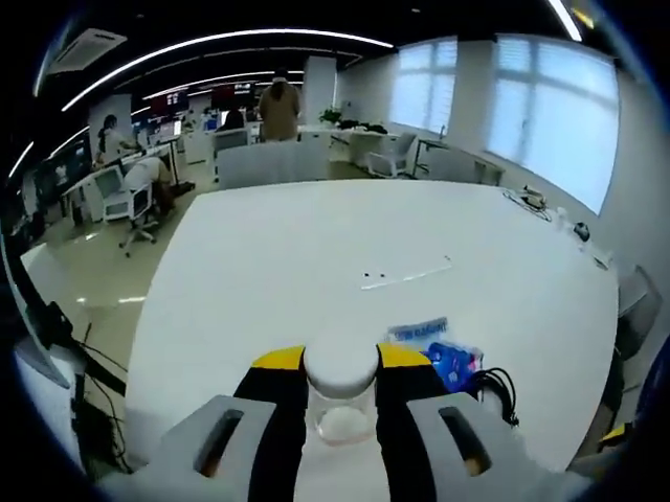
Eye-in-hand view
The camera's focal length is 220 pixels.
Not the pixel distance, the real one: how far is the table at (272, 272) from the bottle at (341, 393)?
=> 37.8 cm.
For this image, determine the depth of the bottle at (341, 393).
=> 7.9 cm.
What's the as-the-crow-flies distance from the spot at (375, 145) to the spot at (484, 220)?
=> 274.3 cm.
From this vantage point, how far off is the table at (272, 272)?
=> 43.1 cm.
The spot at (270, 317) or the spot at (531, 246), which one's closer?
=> The spot at (270, 317).
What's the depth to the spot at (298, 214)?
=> 63.7 cm.
